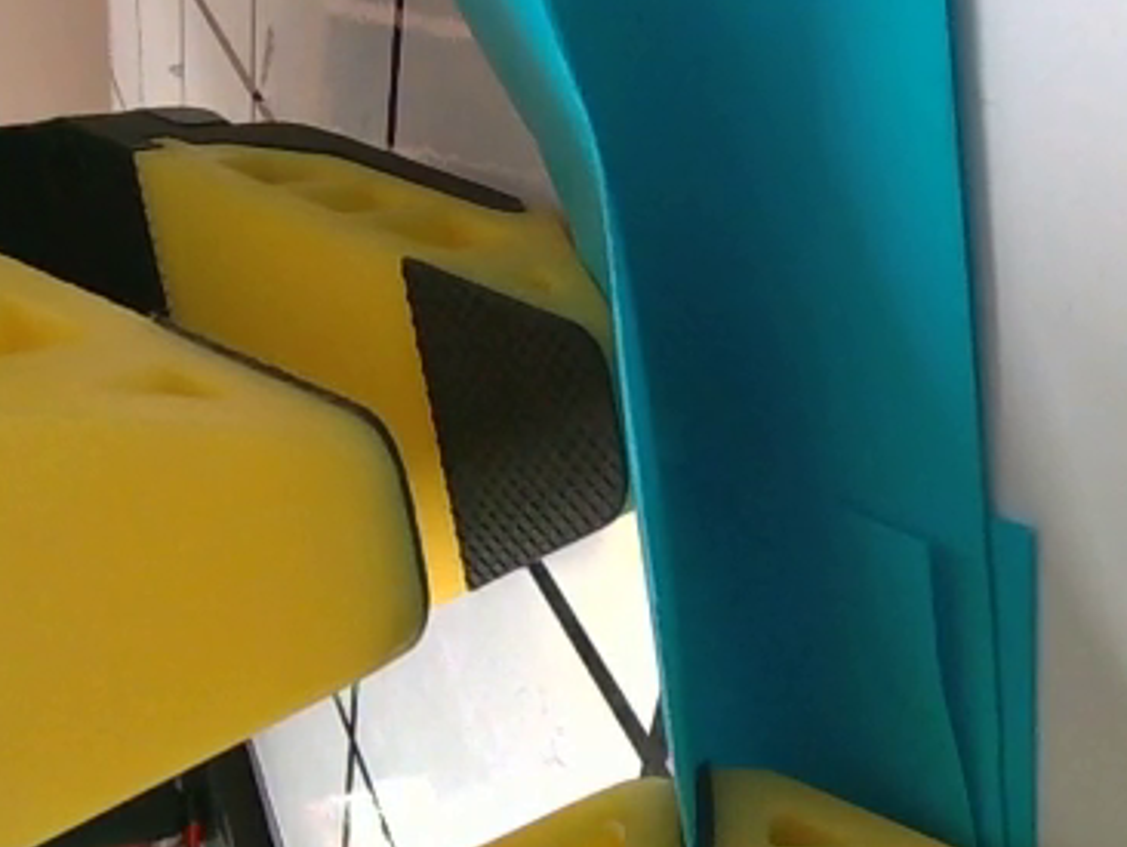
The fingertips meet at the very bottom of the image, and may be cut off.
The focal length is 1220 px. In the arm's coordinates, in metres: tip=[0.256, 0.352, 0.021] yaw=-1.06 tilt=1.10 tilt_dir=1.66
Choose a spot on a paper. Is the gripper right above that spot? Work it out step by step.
Paper: pixel (771, 198)
Spot straight below the gripper: (823, 810)
Offset right in the image ~ 0.008 m (measured parallel to the ground, though from here the point appears left of the landing spot)
Offset up in the image ~ 0.048 m
Image right, in the arm's axes = (cos(yaw), sin(yaw)) = (cos(-1.06), sin(-1.06)) = (0.489, -0.872)
Image up, in the arm's axes = (-sin(yaw), cos(yaw)) = (0.872, 0.489)
Move = offset right * image right + offset up * image up = 0.008 * (0.489, -0.872) + 0.048 * (0.872, 0.489) = (0.046, 0.016) m
Goal = tip + move = (0.256, 0.352) + (0.046, 0.016) = (0.302, 0.368) m
Distance to move = sqrt(0.046**2 + 0.016**2) = 0.049 m
Lined up (within 0.02 m)? 0.049 >= 0.02, so no
